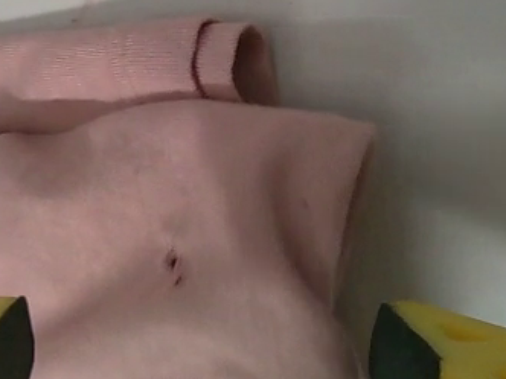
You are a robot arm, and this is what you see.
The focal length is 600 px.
Input: I need to know whether the ribbed cuff at pixel x=220, y=60 is less than 2 cm from the hand's fingertips.
Options: Yes | No
Output: No
